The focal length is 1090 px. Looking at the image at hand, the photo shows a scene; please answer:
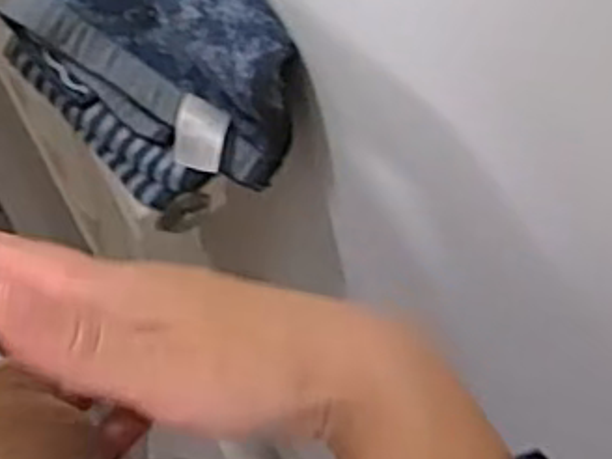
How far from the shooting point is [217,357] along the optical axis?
312 mm

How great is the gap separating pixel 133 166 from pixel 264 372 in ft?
1.224

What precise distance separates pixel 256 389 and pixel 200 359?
1.8 centimetres

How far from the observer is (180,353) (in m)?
0.310

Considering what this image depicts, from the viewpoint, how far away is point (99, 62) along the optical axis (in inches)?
26.09

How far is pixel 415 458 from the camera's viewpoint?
335 mm

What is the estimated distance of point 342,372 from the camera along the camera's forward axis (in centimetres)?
32.8

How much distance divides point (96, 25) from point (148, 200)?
0.371ft

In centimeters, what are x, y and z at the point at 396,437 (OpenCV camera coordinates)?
(2.7, 6.2, 33.3)

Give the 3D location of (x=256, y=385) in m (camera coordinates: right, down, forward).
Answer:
(-0.014, 0.044, 0.312)

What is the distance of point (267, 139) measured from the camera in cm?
65.2

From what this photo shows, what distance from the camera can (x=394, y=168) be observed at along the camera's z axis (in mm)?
601

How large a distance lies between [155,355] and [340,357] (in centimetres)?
5.6

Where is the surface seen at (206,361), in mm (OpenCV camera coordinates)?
(-29, 37, 311)

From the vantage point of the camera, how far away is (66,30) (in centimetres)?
65.7

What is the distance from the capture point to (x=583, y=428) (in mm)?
592
